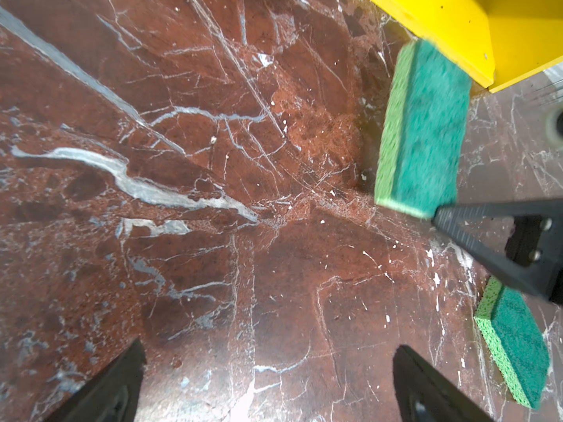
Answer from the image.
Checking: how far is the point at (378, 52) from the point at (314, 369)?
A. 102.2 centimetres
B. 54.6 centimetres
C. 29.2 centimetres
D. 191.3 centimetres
C
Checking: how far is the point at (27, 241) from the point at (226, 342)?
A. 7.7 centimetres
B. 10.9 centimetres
B
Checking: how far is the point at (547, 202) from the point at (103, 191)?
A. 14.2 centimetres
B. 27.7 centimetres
B
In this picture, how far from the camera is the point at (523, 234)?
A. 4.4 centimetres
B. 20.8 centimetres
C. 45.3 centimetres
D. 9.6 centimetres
B
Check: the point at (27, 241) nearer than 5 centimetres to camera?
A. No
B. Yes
A
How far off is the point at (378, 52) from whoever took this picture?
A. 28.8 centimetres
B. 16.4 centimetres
A
